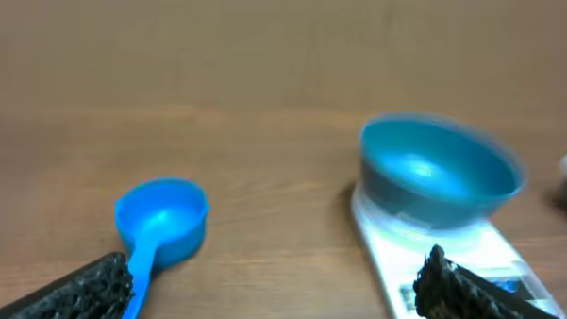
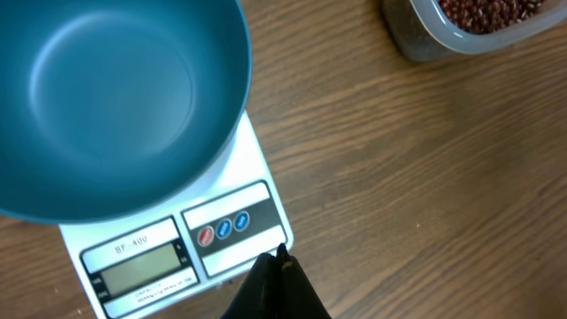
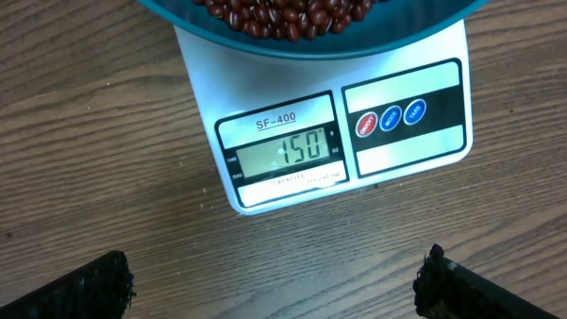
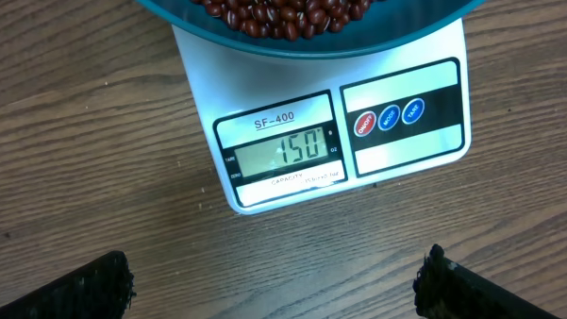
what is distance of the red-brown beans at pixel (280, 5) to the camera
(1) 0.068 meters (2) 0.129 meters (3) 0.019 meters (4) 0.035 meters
2
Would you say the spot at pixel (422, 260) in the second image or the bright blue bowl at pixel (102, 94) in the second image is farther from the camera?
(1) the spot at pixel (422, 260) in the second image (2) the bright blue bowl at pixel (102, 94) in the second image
1
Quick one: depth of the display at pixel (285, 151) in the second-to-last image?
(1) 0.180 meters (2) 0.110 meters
1
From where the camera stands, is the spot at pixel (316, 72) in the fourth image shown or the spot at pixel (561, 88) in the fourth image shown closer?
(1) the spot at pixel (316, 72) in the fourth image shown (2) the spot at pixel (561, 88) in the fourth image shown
1
